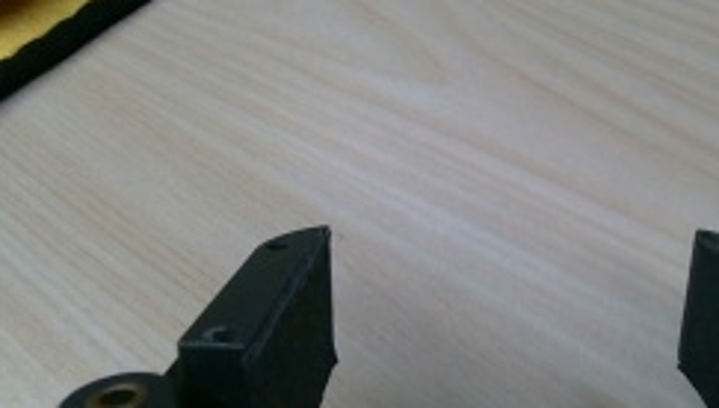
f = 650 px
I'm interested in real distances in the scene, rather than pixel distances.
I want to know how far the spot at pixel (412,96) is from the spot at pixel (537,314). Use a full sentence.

The segment joining the spot at pixel (412,96) and the spot at pixel (537,314) has a length of 2.6 inches.

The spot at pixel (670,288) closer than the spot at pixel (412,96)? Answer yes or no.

Yes

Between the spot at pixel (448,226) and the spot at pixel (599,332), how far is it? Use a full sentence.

The vector from the spot at pixel (599,332) to the spot at pixel (448,226) has a length of 1.6 inches.

